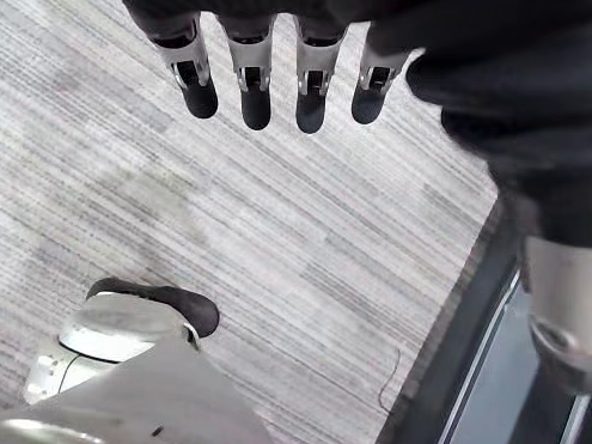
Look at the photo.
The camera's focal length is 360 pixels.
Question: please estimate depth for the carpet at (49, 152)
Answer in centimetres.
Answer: 52.1 cm

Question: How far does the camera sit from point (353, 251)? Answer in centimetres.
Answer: 62.9 cm

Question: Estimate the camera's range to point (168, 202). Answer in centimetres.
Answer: 55.8 cm

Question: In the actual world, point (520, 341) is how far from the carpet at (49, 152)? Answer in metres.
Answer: 0.739 m

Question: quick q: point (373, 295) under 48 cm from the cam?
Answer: no

